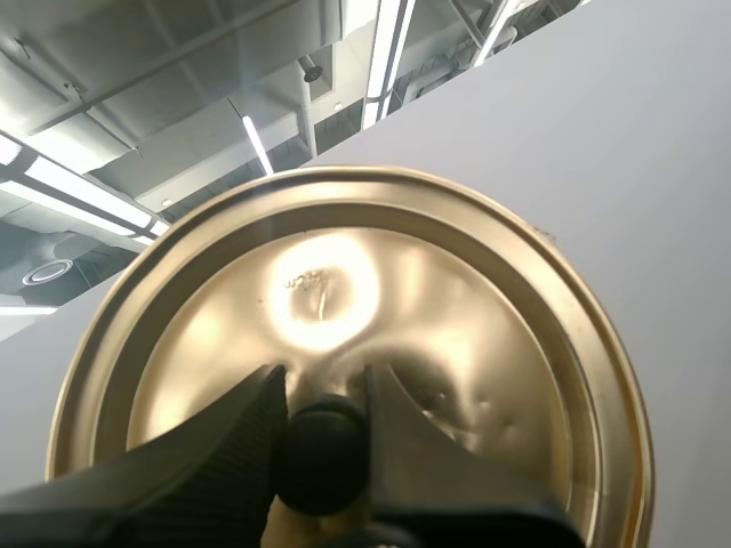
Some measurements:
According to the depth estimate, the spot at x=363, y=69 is 2.17 metres from the camera.
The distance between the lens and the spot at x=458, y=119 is 0.46 metres.
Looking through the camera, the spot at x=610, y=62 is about 0.49 metres away.
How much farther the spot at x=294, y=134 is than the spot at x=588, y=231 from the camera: 1.92 metres.
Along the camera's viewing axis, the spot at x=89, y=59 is 1.40 metres out.
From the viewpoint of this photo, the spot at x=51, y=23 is 1.24 metres away.
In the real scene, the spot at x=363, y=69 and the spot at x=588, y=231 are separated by 1.97 metres, point to point.
